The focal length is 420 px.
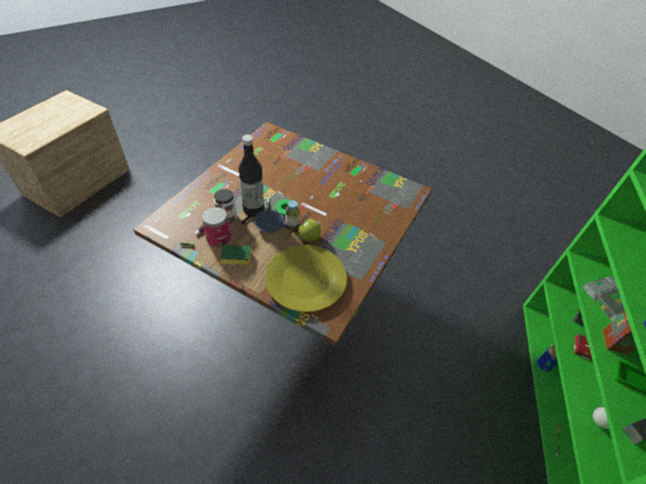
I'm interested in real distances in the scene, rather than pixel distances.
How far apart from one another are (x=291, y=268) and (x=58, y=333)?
1.163 metres

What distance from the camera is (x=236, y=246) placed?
4.391 ft

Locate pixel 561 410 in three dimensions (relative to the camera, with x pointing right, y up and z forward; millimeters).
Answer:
(952, -674, 1686)

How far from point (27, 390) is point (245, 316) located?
2.853ft

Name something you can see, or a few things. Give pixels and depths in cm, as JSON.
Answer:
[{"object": "bowl", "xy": [268, 221], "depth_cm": 145.3}, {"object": "jar", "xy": [226, 203], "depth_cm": 136.8}, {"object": "bottle", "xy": [250, 179], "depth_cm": 134.1}]

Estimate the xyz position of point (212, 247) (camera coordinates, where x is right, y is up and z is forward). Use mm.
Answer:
(-358, -18, 1368)

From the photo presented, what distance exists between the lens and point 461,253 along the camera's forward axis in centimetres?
222.0

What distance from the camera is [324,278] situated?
51.53 inches

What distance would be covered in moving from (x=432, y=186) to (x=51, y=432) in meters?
2.198

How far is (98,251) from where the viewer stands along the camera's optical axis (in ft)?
6.840

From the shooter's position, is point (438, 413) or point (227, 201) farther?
point (438, 413)

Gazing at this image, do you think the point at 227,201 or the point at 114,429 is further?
the point at 114,429

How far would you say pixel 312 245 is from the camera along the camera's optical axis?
1.373 m

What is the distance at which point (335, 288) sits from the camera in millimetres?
1277

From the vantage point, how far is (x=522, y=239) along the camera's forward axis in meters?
2.314

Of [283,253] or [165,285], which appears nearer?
[283,253]

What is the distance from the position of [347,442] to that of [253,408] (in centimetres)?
37.8

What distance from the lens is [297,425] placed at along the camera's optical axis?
5.270 ft
